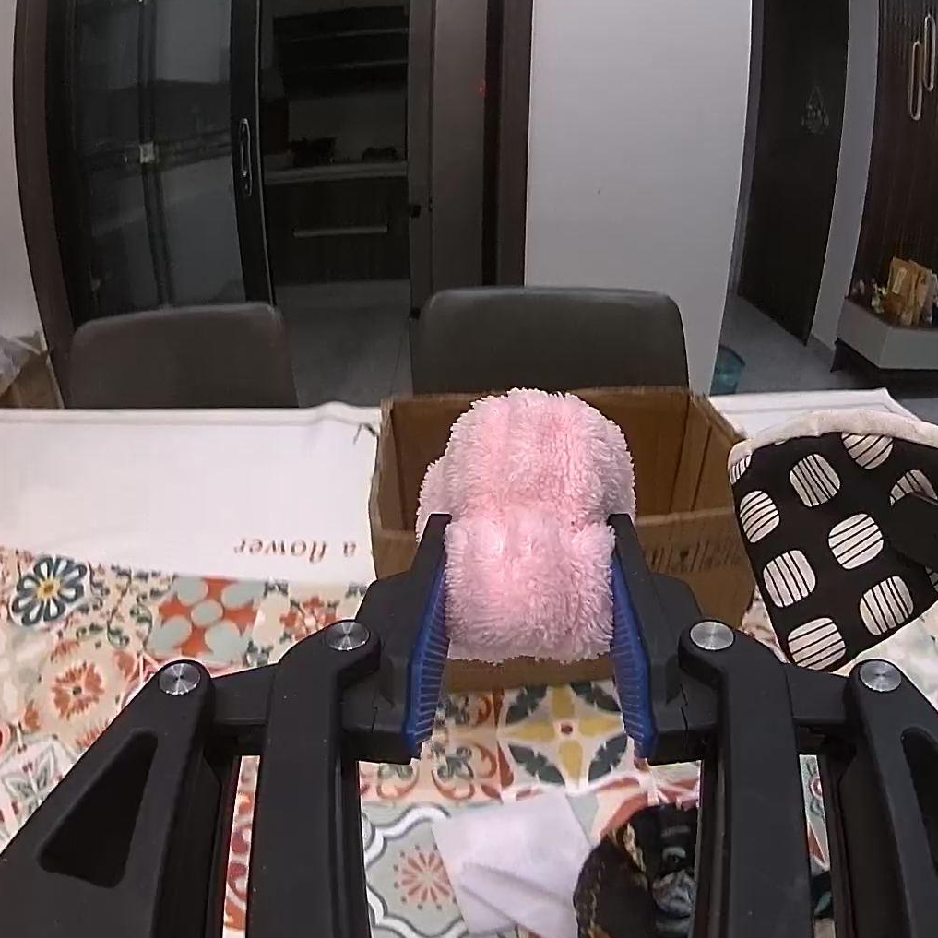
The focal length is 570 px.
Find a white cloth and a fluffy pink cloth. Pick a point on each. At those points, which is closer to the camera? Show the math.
White cloth: at (516, 860), depth ~ 23.0 cm
Fluffy pink cloth: at (531, 477), depth ~ 10.6 cm
Compare the depths: 10.6 < 23.0
Answer: fluffy pink cloth
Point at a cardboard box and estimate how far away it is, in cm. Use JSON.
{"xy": [680, 440], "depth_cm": 43.6}
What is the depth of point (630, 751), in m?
0.30
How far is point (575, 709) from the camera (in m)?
0.33
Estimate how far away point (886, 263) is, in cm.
236.1
